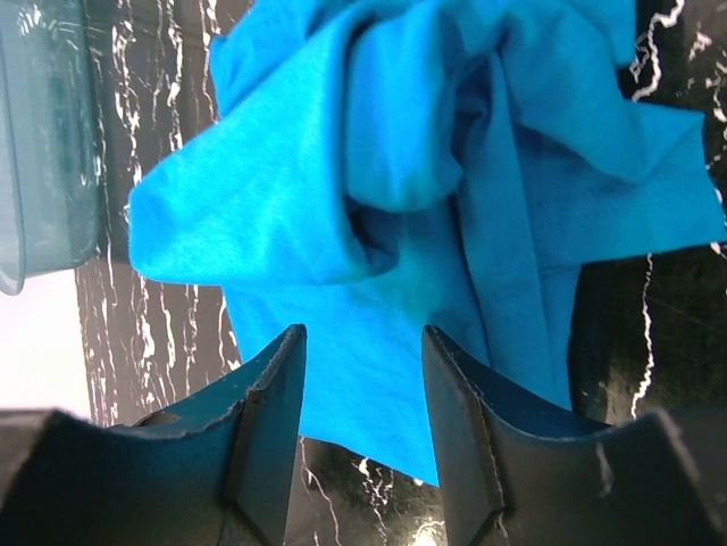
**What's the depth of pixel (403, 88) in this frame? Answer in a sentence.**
The estimated depth of pixel (403, 88) from the camera is 104 mm.

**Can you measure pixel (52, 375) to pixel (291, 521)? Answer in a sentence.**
Taking depth into account, pixel (52, 375) and pixel (291, 521) are 510 mm apart.

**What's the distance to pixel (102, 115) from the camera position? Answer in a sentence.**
Looking through the camera, pixel (102, 115) is about 435 mm away.

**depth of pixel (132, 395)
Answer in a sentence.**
From the look of it, pixel (132, 395) is 478 mm from the camera.

